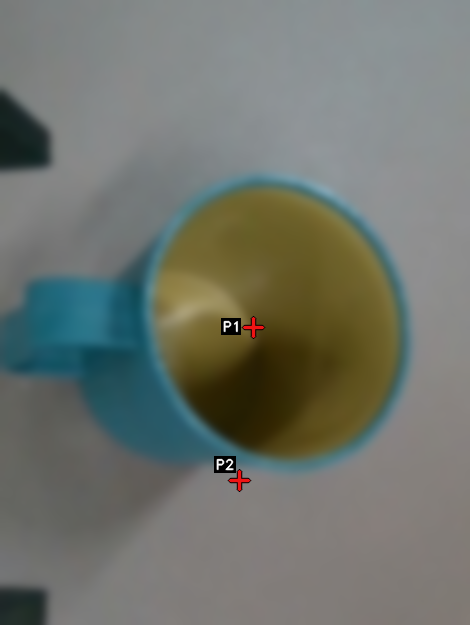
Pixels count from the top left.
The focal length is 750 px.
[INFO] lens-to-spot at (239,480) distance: 30.0 centimeters
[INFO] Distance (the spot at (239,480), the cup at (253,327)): 6.2 centimeters
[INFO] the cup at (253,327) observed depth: 30.7 centimeters
